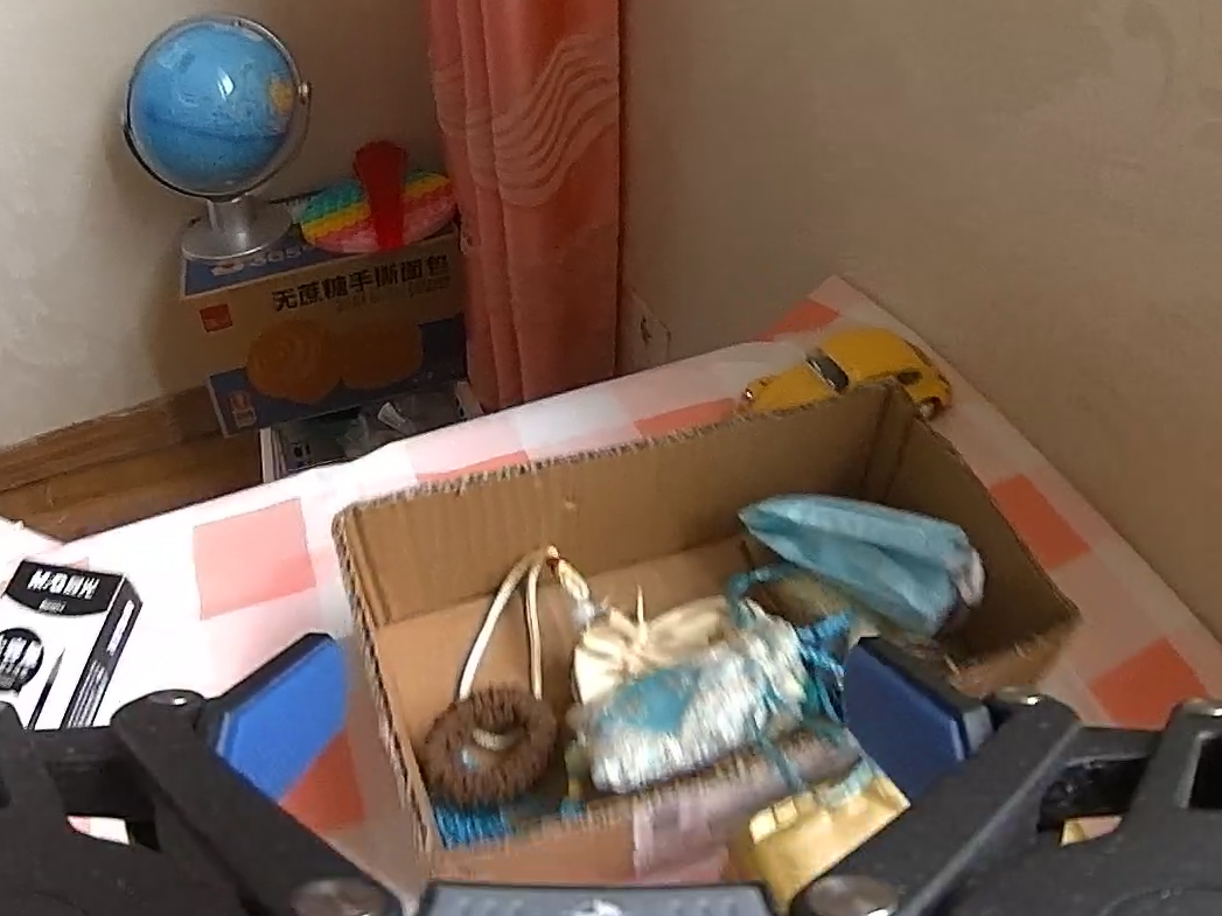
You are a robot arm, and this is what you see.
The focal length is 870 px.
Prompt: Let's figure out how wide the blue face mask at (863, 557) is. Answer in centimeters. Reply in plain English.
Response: The width of the blue face mask at (863, 557) is 3.6cm.

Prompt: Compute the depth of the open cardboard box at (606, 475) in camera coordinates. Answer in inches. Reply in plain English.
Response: From where the picture was taken, the open cardboard box at (606, 475) is about 12.7in away.

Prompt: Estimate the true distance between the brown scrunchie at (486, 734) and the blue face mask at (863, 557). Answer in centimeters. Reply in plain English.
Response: As the crow flies, the brown scrunchie at (486, 734) to the blue face mask at (863, 557) is 14.8cm.

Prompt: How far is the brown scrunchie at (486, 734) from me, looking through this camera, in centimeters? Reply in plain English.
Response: The brown scrunchie at (486, 734) sits 28.7cm from the camera.

